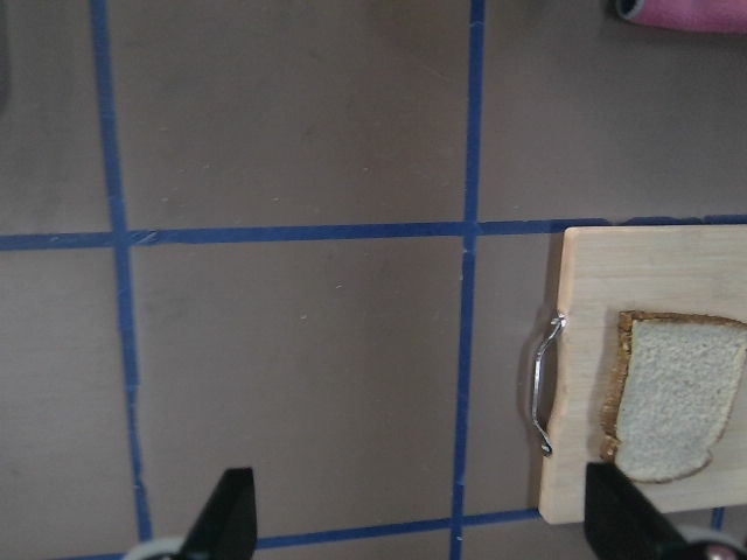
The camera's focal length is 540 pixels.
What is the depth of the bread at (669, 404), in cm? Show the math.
Actual span ≈ 13.8 cm
Endpoints: (656, 481), (686, 315)
Apparent span = √((686 - 656)² + (481 - 315)²) = 169 px
Depth = focal length × actual span / apparent span = 540 × 13.8 / 169 = 44.1 cm
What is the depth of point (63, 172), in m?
0.34
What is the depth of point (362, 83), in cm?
35.4
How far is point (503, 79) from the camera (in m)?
0.37
